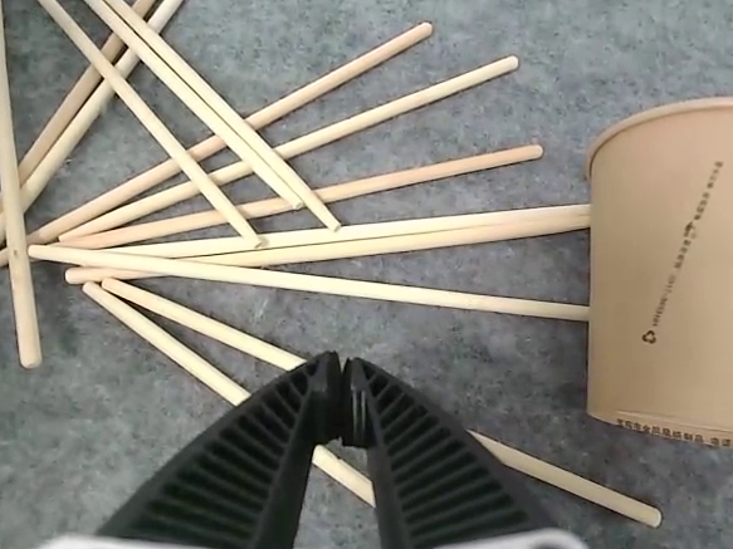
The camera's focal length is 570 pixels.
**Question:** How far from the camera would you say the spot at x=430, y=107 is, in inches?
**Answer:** That's 8.9 inches.

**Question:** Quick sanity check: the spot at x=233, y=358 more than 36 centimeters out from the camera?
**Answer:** no

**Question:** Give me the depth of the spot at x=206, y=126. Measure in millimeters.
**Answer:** Estimated at 217 millimeters.

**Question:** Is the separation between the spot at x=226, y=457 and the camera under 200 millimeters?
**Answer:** yes

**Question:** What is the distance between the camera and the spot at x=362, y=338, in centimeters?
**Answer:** I'd estimate 18.8 centimeters.

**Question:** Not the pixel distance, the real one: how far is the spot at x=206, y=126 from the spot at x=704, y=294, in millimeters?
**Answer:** It comes to 174 millimeters.

